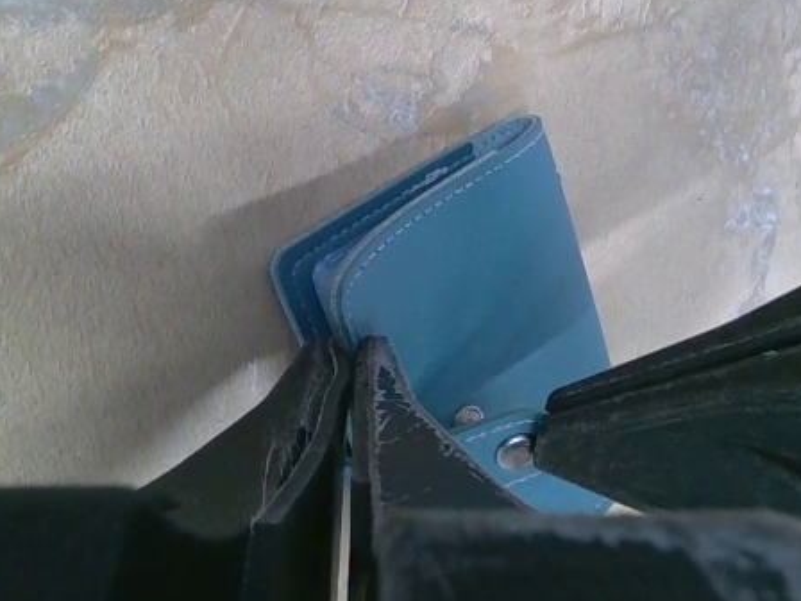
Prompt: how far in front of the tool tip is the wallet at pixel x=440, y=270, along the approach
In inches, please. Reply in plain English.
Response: The wallet at pixel x=440, y=270: 0.7 inches.

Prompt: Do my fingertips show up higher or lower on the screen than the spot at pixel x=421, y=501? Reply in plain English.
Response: In the 2D image, the fingertips appear higher than the spot at pixel x=421, y=501.

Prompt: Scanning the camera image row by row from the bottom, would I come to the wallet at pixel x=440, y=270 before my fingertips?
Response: No.

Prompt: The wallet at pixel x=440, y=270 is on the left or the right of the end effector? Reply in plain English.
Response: My answer: right.

